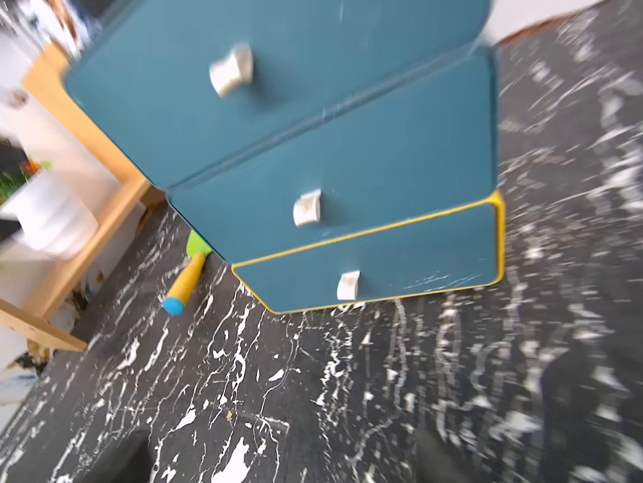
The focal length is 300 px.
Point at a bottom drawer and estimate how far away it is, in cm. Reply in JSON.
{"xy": [437, 252], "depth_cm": 19.7}
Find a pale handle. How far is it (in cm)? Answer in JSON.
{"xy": [231, 71], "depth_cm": 12.6}
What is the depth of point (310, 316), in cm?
28.0
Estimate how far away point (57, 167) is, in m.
0.61
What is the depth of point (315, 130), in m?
0.15
